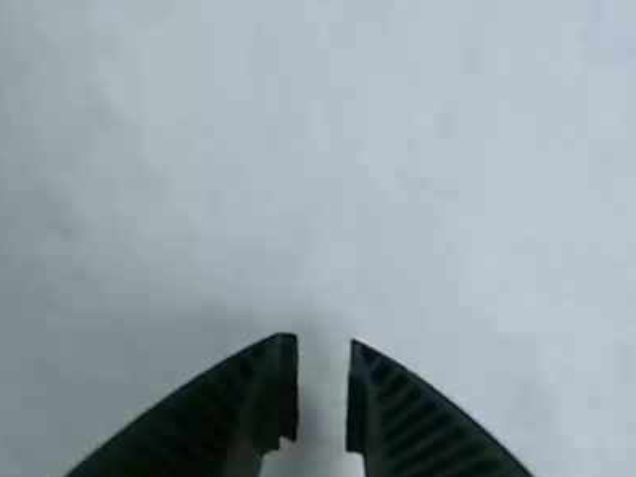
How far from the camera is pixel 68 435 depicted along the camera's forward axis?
0.536 ft

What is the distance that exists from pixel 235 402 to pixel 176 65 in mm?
92

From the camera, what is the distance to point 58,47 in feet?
0.566

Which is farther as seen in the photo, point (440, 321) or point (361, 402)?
point (440, 321)

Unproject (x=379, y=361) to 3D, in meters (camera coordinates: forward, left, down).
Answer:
(0.128, -0.011, 0.022)

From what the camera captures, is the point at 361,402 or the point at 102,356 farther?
the point at 102,356

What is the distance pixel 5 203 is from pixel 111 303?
33mm

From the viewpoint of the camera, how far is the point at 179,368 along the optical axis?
168 millimetres

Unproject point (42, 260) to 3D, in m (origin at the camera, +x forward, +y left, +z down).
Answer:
(0.167, 0.062, 0.005)

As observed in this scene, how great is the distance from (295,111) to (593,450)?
113 millimetres

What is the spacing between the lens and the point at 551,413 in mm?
181

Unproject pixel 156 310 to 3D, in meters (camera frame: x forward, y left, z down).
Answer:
(0.169, 0.037, 0.017)

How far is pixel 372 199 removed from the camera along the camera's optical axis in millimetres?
179

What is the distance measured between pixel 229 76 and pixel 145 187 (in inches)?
1.32

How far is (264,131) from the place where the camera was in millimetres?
177

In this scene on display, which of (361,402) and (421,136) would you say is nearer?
(361,402)

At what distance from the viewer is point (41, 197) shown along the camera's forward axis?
6.63 inches

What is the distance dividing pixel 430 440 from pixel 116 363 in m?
0.087

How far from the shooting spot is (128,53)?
174 mm

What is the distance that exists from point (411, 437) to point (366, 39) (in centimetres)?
11.0

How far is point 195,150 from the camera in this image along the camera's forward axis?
6.86 inches
